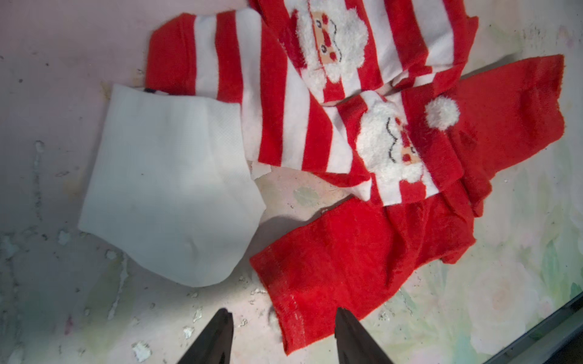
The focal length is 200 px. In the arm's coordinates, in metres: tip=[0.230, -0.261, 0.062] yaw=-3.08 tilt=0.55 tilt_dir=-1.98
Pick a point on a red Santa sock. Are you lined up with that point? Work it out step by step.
Red Santa sock: at (345, 261)
Going straight down, the gripper lands at: (269, 278)
Offset right in the picture ≈ 0.056 m
Offset up in the picture ≈ 0.006 m
Picture right, in the arm's axes = (cos(yaw), sin(yaw)) = (cos(-3.08), sin(-3.08)) = (-0.998, -0.062)
Picture up, in the arm's axes = (-sin(yaw), cos(yaw)) = (0.062, -0.998)
Move = offset right × picture right + offset up × picture up = 0.056 × (-0.998, -0.062) + 0.006 × (0.062, -0.998) = (-0.056, -0.009) m
New position = tip + move = (0.230, -0.261) + (-0.056, -0.009) = (0.174, -0.270) m
Distance to move = √((-0.056)² + (-0.009)²) = 0.057 m
Lined up (within 0.02 m)? 0.057 ≥ 0.02, so no
